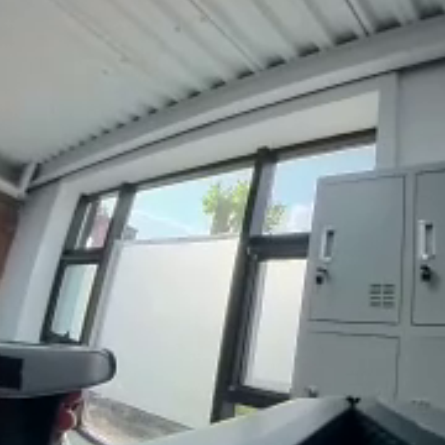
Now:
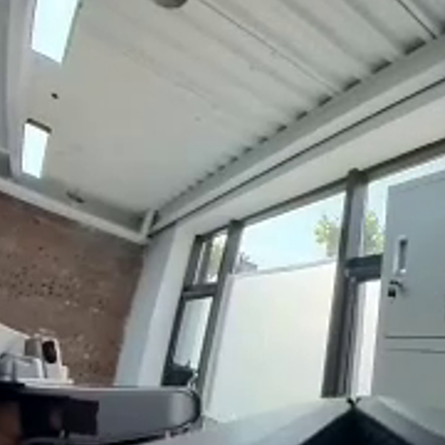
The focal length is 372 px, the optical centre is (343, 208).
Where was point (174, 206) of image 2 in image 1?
[60, 161]
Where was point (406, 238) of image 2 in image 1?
[334, 229]
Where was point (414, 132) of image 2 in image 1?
[331, 121]
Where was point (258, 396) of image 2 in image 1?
[148, 367]
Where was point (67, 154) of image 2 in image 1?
out of view
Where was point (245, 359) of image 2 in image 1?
[133, 329]
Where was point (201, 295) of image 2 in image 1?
[84, 260]
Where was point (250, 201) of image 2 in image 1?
[148, 165]
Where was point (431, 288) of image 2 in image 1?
[357, 277]
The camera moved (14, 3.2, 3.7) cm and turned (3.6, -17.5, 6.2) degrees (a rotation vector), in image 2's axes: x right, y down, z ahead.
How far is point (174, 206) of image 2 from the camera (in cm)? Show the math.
In image 1: (60, 161)
Lens distortion: too large to triangulate
Estimated depth ≈ 477.4 cm
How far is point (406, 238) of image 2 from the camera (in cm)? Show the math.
In image 1: (334, 229)
Lens distortion: small
Corrected for the turn = (334, 229) rotated by (-3.6, 17.5, -6.2) degrees = (454, 249)
Parallax in x = 454 - 406 = 48 px
Pixels from centre = 454 - 343 = 111 px
Depth = (focal length * move right - pixels from centre * move ahead) / parallax = (372 * 14 - 111 * 3.7) / 48 = (5208 - 410.7) / 48 = 4797.3 / 48 = 99.9 cm
